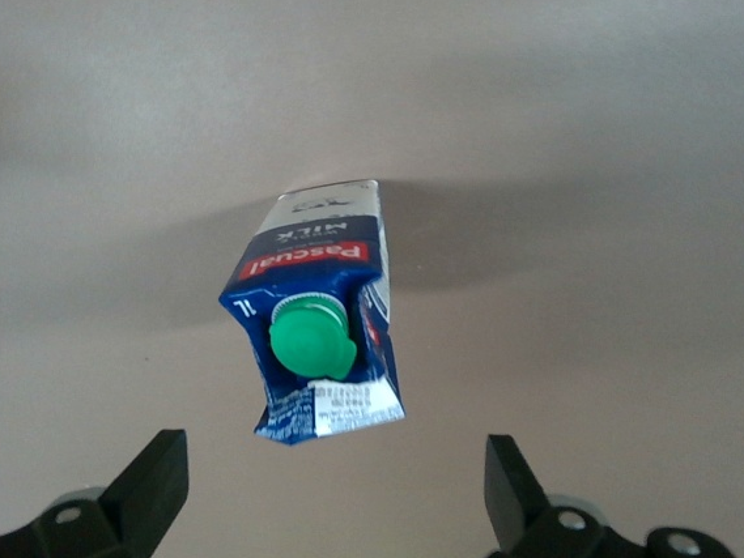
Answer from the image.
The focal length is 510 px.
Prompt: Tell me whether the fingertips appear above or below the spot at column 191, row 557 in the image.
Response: above

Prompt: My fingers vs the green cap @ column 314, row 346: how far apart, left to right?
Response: left 1.1 cm

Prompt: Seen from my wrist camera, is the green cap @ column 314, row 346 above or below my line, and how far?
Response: up 2.9 cm

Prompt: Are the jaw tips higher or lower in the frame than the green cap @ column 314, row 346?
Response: lower

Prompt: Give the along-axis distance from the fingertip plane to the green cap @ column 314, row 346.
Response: 3.8 cm

